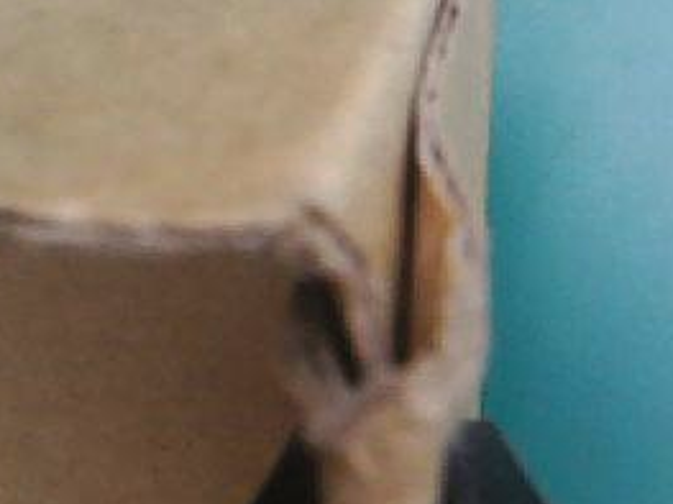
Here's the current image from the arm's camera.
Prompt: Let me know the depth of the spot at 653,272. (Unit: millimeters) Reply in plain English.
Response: The range from the camera to the spot at 653,272 is 219 mm.

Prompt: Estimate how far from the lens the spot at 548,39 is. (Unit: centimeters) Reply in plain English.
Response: The spot at 548,39 is at a depth of 22.3 cm.

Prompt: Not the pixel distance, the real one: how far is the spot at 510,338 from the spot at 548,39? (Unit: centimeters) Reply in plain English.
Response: Measured point to point, the spot at 510,338 and the spot at 548,39 are 5.4 cm apart.

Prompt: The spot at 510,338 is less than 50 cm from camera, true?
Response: yes

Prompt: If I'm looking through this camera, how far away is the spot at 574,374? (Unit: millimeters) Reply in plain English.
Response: In camera coordinates, the spot at 574,374 has a depth of 222 mm.

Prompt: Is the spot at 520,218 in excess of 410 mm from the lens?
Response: no

